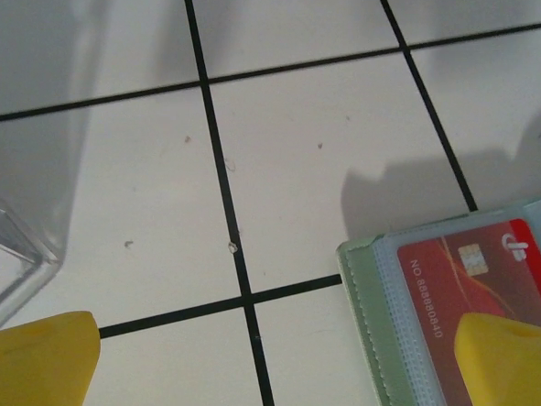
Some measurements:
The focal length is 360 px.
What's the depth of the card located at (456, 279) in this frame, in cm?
13.0
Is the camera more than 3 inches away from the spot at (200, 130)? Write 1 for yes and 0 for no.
1
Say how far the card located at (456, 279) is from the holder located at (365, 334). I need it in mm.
38
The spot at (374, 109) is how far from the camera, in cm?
16.5
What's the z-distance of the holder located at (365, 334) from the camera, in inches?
5.1
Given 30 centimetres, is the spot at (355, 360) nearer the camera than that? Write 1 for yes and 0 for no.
1
